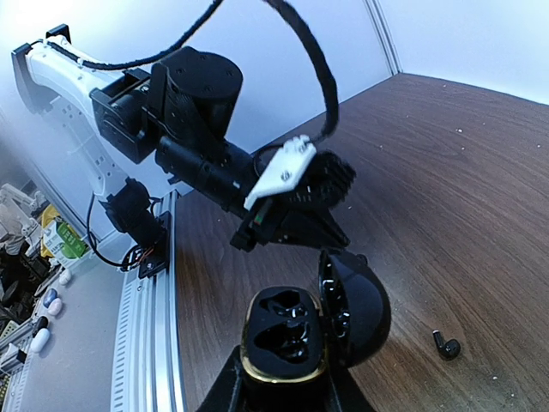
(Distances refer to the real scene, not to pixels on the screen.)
Question: For the log: distance between the point at (292,193) and the point at (253,188)?
Answer: 6.0 cm

Question: The point at (274,293) to the point at (108,166), how far?
Answer: 45.8 cm

Question: camera to the point at (253,188) distance pls
Answer: 24.5 cm

Question: The point at (399,115) from the point at (133,182), distance?
Answer: 52.6 cm

Question: Looking at this photo, is the point at (133,182) or the point at (292,193) farther from where the picture was taken?
Answer: the point at (133,182)

Question: What distance separates the point at (108,166) from the camera?
Answer: 43.7 cm

